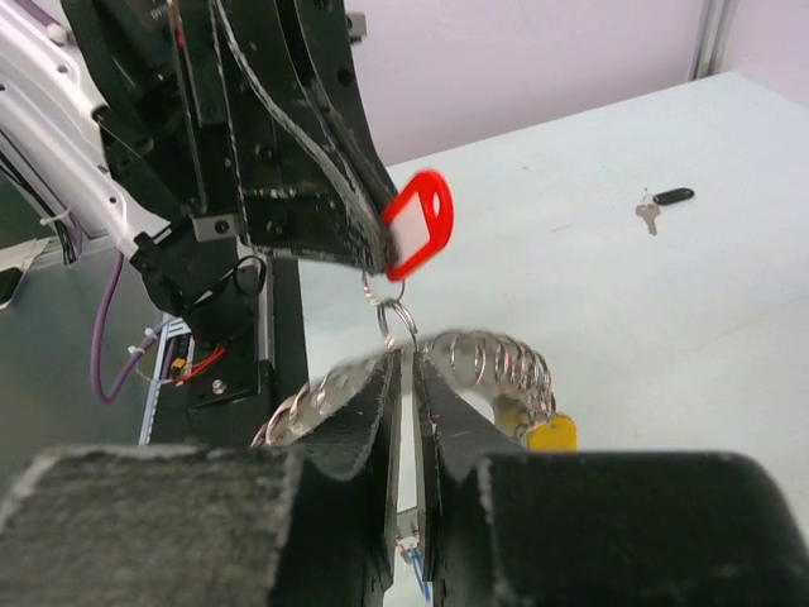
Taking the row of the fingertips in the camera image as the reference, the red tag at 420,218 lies above it.
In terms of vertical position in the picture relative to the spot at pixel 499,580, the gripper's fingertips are further up.
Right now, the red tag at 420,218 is 4 centimeters from the gripper tips.
